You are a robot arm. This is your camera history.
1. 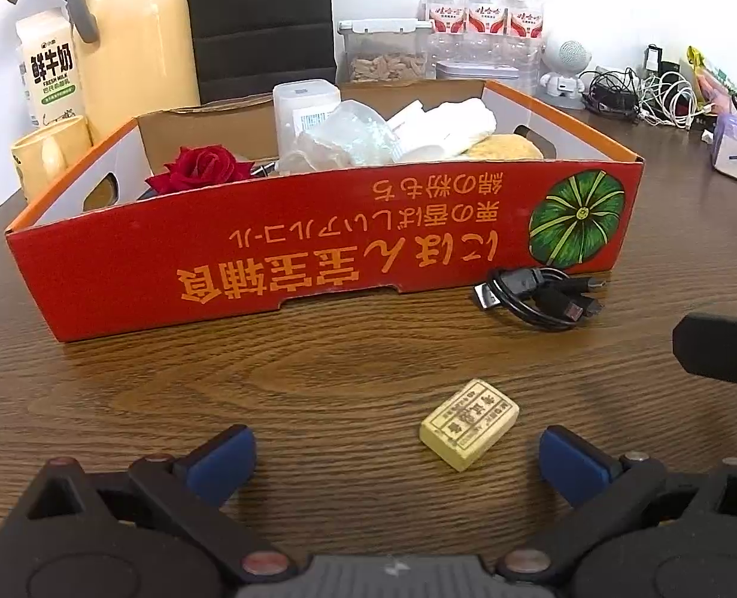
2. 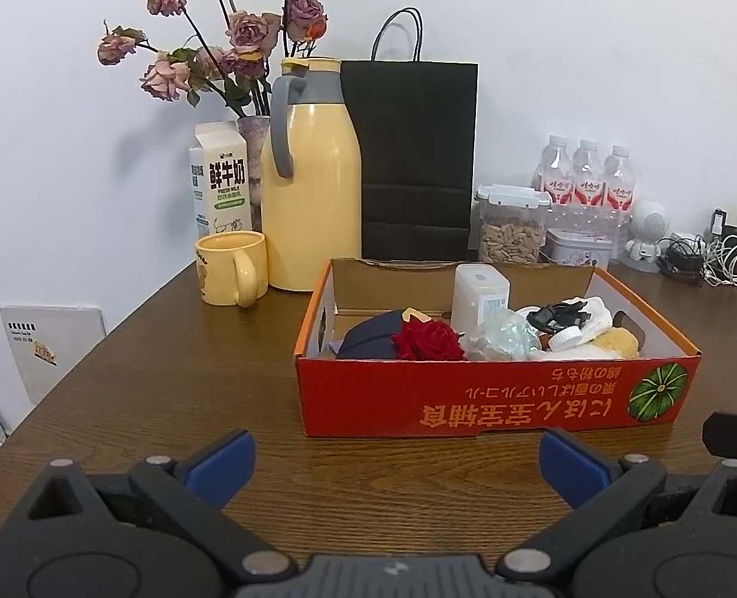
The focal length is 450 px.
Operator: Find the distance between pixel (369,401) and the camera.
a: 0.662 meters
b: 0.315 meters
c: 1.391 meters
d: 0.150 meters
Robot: b
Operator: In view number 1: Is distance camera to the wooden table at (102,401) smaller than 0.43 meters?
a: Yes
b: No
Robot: a
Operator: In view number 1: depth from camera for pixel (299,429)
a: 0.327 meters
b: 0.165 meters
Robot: b
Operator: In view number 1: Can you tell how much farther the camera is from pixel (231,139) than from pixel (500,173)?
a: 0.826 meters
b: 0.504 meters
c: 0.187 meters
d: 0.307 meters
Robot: c
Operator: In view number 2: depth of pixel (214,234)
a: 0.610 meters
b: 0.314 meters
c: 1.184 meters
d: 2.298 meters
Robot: a
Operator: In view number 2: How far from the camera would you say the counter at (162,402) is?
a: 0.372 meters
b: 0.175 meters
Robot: a
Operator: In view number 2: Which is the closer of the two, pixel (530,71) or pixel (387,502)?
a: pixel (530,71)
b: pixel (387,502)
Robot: b
